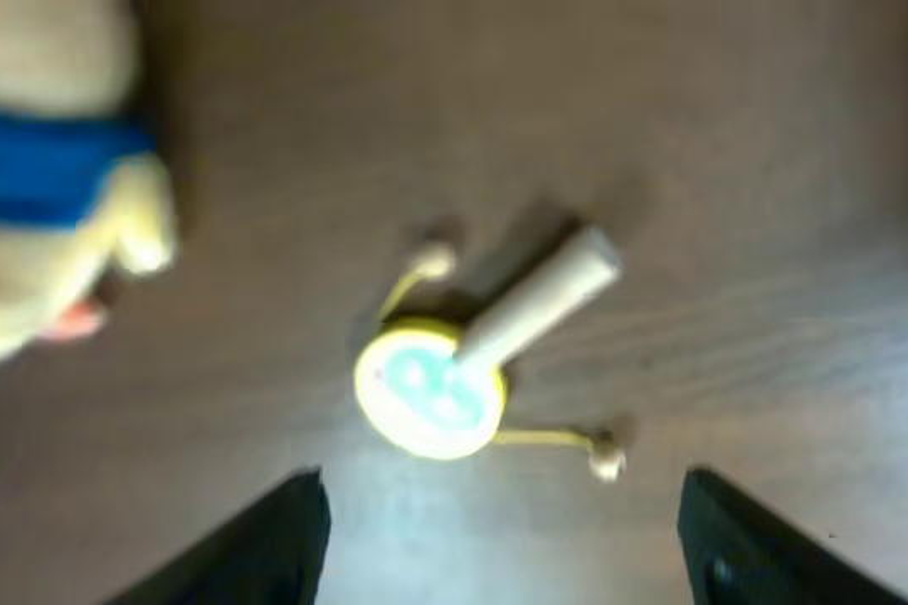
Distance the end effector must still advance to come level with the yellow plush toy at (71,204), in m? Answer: Approx. 0.075 m.
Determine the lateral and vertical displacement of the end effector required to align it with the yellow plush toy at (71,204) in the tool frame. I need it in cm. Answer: Shift 12.0 cm to the left and 3.1 cm up.
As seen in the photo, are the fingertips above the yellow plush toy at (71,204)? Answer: No.
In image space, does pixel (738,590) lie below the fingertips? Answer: Yes.
